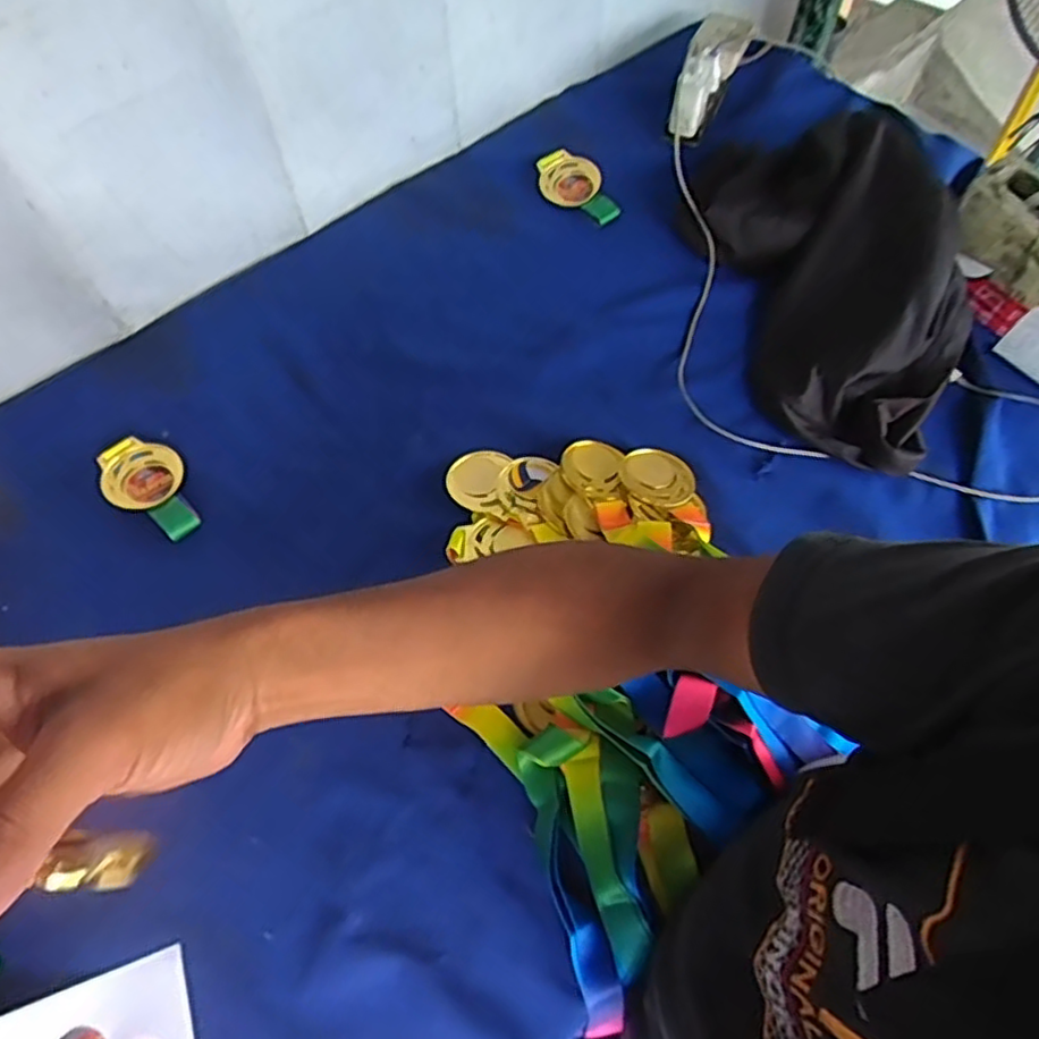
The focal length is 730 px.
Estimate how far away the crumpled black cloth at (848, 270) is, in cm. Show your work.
Opposite edges: (807, 131), (904, 475)
Real span ≈ 31.7 cm
Span in the image = √((904 − 807)² + (475 − 131)²) = 357 px
Distance from the camera = focal length × real span / span in the image = 730 × 31.7 / 357 = 64.8 cm
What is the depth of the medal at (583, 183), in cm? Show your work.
Opposite edges: (536, 171), (620, 208)
Real span ≈ 9.7 cm
Span in the image = √((620 − 536)² + (208 − 171)²) = 92 px
Distance from the camera = focal length × real span / span in the image = 730 × 9.7 / 92 = 77.0 cm
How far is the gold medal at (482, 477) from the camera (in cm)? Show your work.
Opposite edges: (445, 489), (512, 460)
Real span ≈ 6.2 cm
Span in the image = √((512 − 445)² + (489 − 460)²) = 73 px
Distance from the camera = focal length × real span / span in the image = 730 × 6.2 / 73 = 62.0 cm
